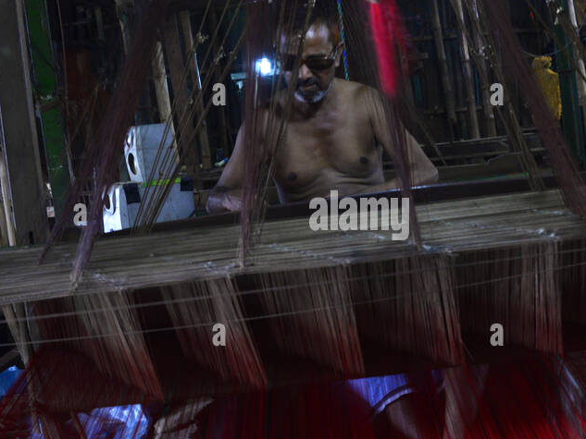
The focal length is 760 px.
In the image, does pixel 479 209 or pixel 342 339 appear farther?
pixel 479 209

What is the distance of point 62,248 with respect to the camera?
2.20m

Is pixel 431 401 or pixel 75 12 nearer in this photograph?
pixel 431 401

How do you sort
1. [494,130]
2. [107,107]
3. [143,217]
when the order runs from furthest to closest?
1. [494,130]
2. [143,217]
3. [107,107]

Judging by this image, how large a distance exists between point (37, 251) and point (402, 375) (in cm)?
108

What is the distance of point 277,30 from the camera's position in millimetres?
1916

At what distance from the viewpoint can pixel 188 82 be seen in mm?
2328

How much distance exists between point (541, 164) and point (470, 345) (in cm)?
497

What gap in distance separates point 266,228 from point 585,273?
2.84ft

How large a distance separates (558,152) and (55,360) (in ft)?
4.56

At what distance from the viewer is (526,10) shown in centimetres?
1243

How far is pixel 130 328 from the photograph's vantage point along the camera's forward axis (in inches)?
68.0

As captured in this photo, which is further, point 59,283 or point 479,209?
point 479,209

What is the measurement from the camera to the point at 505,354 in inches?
70.0

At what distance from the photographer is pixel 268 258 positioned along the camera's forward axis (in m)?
1.66

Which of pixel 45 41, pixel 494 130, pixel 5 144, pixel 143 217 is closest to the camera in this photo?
pixel 143 217

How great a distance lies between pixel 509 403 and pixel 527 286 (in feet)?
1.01

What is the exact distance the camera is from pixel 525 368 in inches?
75.0

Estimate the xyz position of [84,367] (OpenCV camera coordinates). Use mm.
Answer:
(-533, 384, 1987)

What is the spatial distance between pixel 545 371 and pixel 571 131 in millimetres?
6471

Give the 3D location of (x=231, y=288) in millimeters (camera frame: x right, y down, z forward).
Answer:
(-128, 150, 1629)

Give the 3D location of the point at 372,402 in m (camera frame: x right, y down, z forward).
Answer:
(0.21, 0.48, 1.93)

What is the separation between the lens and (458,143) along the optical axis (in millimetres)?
8415
